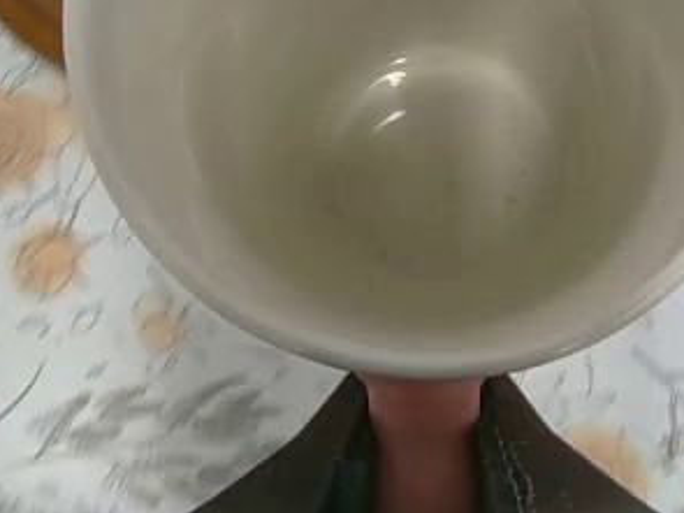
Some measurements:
### What distance separates the spot at pixel <671, 500> from the camera? (in cm)
27.1 centimeters

### Find the distance between the spot at pixel <182, 186> and the camera. (in cm)
11.6 centimeters

### How far into the scene is the spot at pixel <332, 254>, counting from the camera? (in cm)
15.5 centimeters

